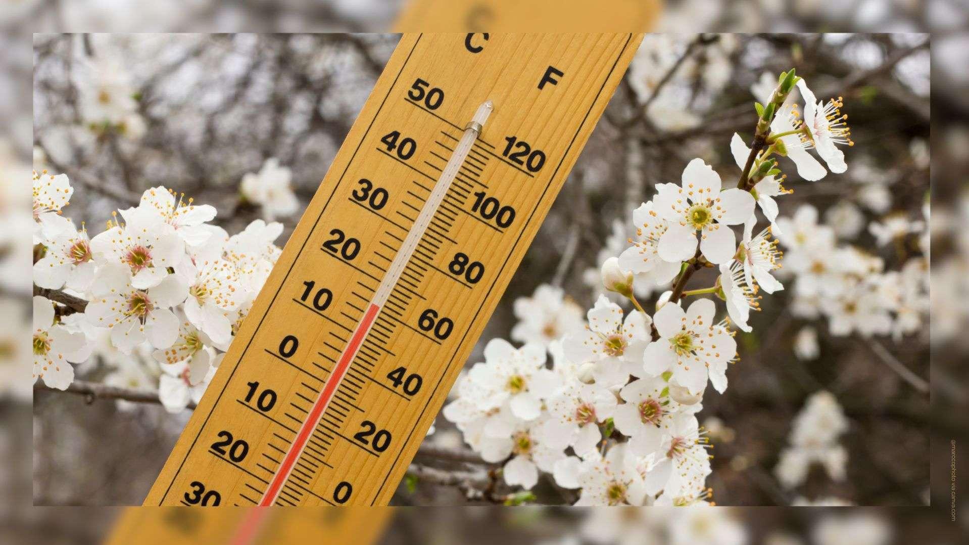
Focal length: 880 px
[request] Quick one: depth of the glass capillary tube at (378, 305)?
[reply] 17cm
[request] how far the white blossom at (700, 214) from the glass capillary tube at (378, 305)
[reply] 6cm
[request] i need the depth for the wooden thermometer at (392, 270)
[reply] 17cm
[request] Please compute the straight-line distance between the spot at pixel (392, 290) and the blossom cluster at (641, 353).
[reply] 5cm
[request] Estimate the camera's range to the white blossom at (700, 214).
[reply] 16cm
